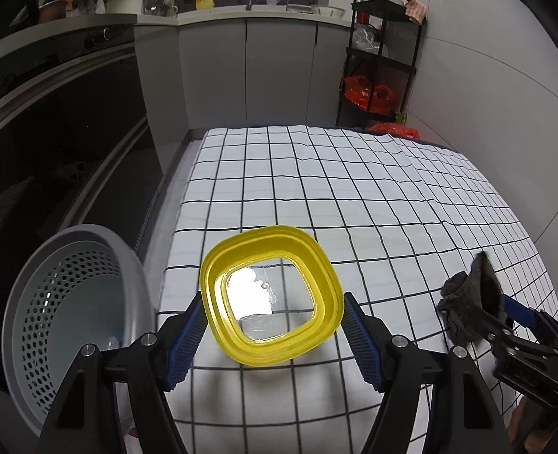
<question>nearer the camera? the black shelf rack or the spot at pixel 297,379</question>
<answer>the spot at pixel 297,379</answer>
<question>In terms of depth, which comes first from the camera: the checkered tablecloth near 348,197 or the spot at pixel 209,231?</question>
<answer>the spot at pixel 209,231</answer>
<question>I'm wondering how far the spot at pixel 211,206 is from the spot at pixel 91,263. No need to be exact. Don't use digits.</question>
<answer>twenty centimetres</answer>
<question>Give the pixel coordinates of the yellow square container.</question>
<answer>271,295</answer>
